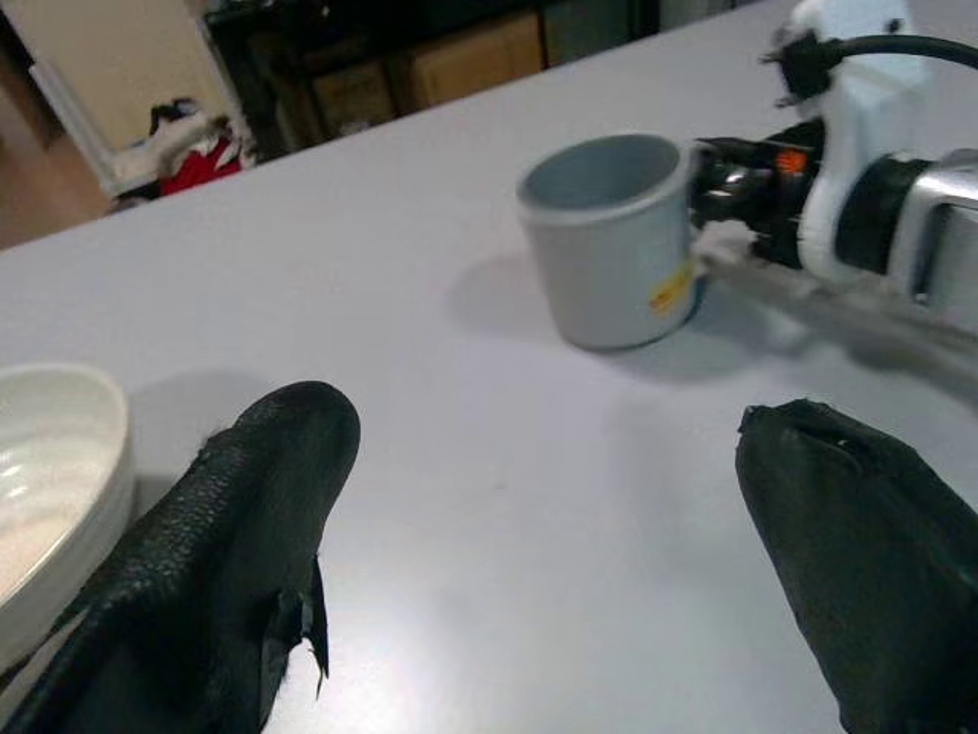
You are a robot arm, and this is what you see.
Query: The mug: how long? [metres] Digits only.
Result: 0.103
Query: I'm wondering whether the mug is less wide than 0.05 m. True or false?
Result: false
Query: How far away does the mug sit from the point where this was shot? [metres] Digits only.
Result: 0.258
